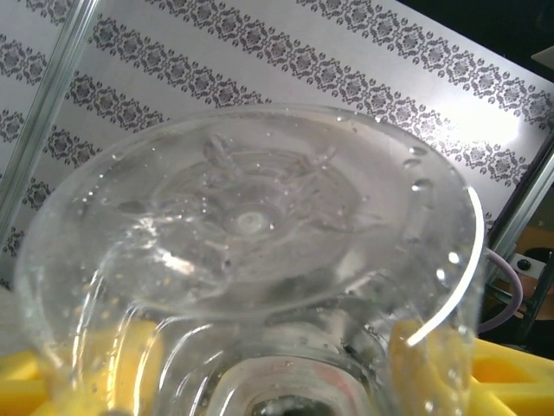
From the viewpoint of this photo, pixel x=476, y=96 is 0.70 m away.
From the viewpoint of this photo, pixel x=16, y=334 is 0.66 m away.
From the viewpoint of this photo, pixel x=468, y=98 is 0.70 m away.
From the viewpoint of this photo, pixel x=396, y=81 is 0.71 m away.
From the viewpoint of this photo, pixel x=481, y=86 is 0.70 m away.
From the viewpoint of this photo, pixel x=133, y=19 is 0.73 m away.
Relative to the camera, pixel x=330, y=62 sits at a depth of 0.71 m.
